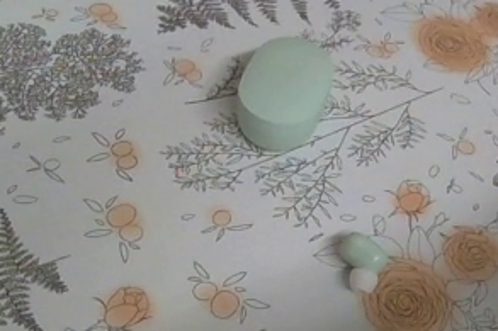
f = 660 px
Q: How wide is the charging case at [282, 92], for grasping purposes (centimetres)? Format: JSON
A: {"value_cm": 4.1}
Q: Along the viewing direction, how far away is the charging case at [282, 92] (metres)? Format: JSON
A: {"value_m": 0.307}
